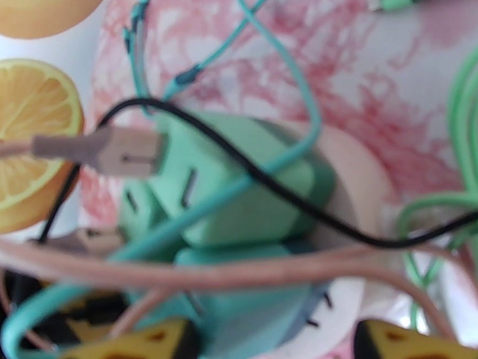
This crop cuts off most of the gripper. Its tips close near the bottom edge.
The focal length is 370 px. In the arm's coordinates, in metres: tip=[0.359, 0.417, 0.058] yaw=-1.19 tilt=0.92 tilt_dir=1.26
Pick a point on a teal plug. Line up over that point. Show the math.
Teal plug: at (195, 170)
Spot straight below the gripper: (346, 317)
Error right in the image ≈ -0.018 m
Error up in the image ≈ 0.047 m
Image right, in the arm's axes = (cos(yaw), sin(yaw)) = (cos(-1.19), sin(-1.19)) = (0.372, -0.928)
Image up, in the arm's axes = (-sin(yaw), cos(yaw)) = (0.928, 0.372)
Move = error right × image right + error up × image up = -0.018 × (0.372, -0.928) + 0.047 × (0.928, 0.372) = (0.037, 0.034) m
New position = tip + move = (0.359, 0.417) + (0.037, 0.034) = (0.396, 0.451) m
Distance to move = √(0.037² + 0.034²) = 0.050 m
Lined up before moving (within 0.02 m)? 0.050 ≥ 0.02, so no
